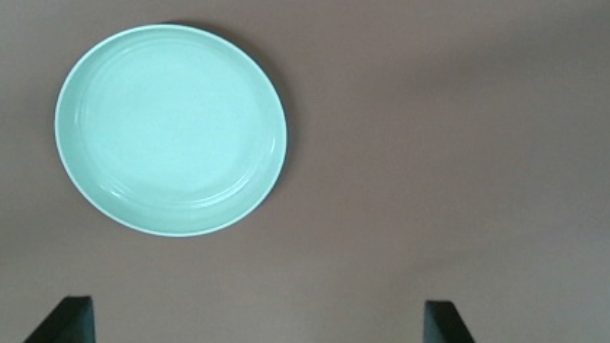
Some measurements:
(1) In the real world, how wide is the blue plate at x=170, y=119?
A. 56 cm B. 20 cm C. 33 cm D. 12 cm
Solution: B.
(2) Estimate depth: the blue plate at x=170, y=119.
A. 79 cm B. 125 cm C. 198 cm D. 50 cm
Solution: D.
